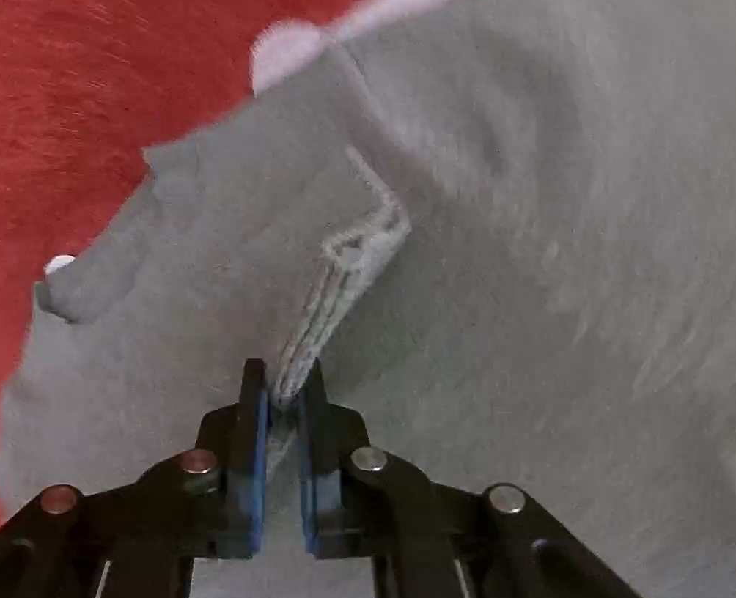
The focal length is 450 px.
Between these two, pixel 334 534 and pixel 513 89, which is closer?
pixel 334 534

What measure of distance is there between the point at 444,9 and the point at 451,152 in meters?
0.058

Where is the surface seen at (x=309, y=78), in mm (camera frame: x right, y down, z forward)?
(-19, -82, 153)

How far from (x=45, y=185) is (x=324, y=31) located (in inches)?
5.79

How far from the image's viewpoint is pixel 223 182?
0.542 feet

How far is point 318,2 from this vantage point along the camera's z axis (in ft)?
0.533

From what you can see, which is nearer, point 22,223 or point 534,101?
point 534,101

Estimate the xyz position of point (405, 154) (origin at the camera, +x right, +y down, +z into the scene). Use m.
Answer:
(0.013, -0.046, 0.140)

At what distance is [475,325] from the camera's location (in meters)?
0.134

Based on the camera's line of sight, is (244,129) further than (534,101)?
Yes

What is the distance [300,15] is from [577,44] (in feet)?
0.384

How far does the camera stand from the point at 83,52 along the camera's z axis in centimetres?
12.1

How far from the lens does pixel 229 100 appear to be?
0.624 ft

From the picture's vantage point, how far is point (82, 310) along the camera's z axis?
20.6 cm

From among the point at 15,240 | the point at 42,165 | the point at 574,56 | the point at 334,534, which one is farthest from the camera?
the point at 15,240

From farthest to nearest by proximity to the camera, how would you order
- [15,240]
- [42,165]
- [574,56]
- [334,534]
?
[15,240] > [42,165] > [574,56] > [334,534]

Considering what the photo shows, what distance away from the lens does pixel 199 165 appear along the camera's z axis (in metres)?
0.171

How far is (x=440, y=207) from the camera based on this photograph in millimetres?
136

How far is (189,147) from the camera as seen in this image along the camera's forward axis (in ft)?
0.567

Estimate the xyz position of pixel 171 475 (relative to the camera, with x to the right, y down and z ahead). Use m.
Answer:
(-0.037, 0.036, 0.077)

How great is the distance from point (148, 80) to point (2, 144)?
0.229ft

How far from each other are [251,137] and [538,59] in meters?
0.110
